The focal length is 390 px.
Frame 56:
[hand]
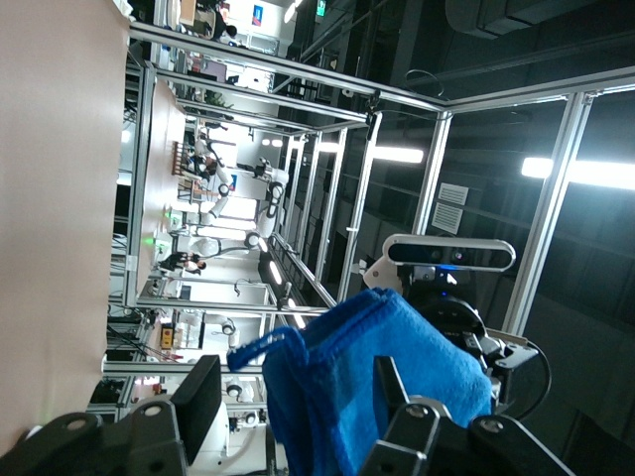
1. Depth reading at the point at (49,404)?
84.5 centimetres or so.
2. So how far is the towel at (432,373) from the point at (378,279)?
Approximately 21.7 centimetres.
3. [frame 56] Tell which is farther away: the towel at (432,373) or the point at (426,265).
Looks like the point at (426,265).
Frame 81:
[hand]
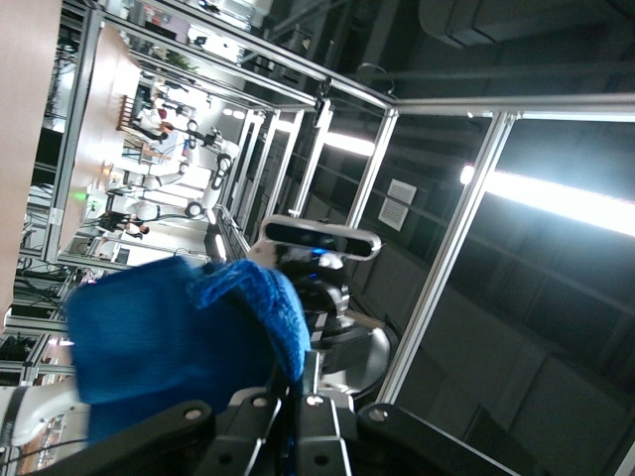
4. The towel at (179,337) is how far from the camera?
The depth is 15.4 centimetres.
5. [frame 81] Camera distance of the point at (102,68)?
The point at (102,68) sits about 180.4 centimetres away.
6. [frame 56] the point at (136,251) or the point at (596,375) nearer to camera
The point at (136,251) is in front.
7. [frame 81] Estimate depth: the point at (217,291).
14.1 centimetres or so.
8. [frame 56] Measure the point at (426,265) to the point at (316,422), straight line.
Around 23.5 centimetres.
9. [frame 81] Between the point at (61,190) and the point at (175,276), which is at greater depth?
My answer is the point at (61,190).
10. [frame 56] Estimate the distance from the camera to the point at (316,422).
I'd say 16.2 centimetres.
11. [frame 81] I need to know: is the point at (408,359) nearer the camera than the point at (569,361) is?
yep
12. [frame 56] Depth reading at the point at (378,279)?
Close to 41.0 centimetres.
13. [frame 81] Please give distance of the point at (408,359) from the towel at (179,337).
That's roughly 108.0 centimetres.
